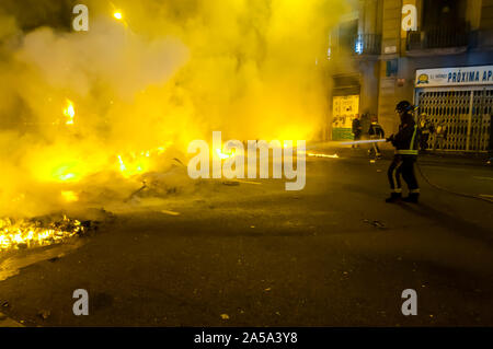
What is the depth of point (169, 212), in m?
4.711
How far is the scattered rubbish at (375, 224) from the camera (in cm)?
428.1
